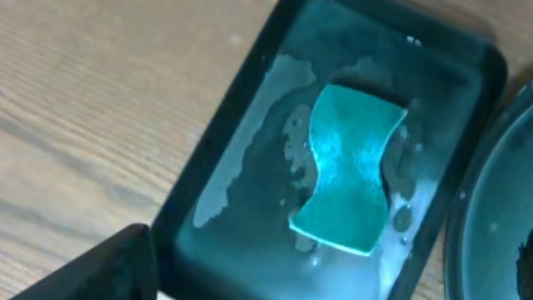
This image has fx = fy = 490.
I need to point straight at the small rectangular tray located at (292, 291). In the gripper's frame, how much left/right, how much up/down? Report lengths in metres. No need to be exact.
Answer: 0.03 to the left, 0.24 down
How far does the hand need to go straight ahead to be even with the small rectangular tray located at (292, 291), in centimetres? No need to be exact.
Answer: 19
